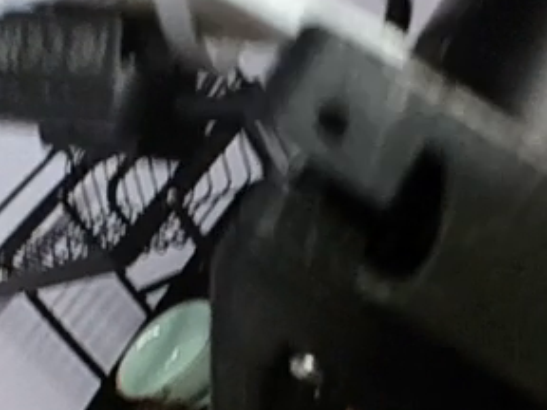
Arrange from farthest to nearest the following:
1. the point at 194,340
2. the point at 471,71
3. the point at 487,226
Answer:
1. the point at 194,340
2. the point at 471,71
3. the point at 487,226

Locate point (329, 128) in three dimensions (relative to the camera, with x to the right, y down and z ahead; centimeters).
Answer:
(0.5, -0.7, 6.2)

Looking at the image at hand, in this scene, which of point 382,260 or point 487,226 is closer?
point 487,226

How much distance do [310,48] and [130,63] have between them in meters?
0.048

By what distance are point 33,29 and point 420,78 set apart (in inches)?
3.03

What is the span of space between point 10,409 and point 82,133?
60.8 centimetres

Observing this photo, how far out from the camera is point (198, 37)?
0.097 meters

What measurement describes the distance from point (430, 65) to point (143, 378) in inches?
21.87

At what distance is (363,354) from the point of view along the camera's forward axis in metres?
0.086

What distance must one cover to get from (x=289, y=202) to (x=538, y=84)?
3.6cm

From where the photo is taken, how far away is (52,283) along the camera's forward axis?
1.429 feet

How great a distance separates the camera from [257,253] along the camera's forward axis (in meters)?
0.088

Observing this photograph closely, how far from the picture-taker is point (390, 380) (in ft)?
0.281

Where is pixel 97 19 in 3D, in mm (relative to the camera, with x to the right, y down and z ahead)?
(-30, -30, 101)

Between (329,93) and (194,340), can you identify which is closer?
(329,93)

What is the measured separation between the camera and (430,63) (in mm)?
86

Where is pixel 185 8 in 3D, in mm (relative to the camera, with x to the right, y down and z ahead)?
(-14, -29, 92)

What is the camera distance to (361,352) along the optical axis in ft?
0.282

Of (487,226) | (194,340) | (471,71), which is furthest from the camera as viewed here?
(194,340)

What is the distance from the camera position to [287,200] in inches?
3.41

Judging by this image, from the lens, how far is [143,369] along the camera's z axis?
0.601 metres

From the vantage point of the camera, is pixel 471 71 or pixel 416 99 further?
pixel 471 71

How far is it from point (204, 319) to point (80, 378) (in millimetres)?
195
